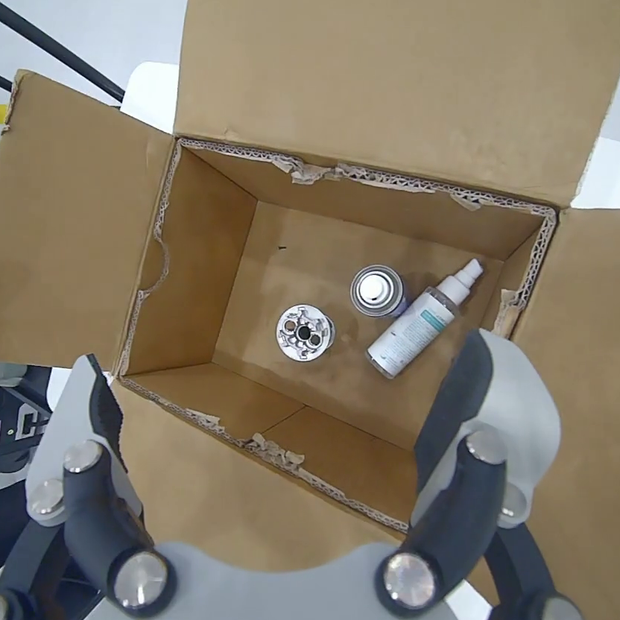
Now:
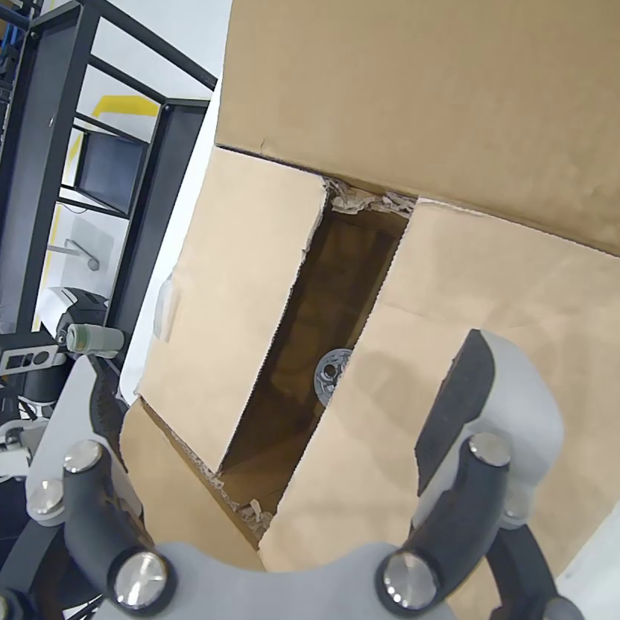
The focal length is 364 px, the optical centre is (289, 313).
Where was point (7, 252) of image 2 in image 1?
out of view
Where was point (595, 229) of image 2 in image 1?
[481, 173]
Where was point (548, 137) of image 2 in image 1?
[447, 119]
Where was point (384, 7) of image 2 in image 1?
[327, 30]
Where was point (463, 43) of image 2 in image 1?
[387, 59]
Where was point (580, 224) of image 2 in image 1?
[472, 171]
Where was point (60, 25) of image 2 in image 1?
out of view
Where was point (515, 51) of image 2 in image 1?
[422, 65]
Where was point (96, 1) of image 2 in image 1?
out of view
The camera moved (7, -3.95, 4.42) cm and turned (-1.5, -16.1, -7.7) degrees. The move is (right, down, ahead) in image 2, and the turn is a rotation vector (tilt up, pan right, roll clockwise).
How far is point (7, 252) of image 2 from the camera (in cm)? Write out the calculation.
Same point in image 1: out of view, so can't triangulate
Depth: about 72.6 cm
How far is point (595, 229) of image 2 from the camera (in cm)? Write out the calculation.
Same point in image 1: (481, 173)
Lens distortion: too large to triangulate
Depth: about 12.6 cm
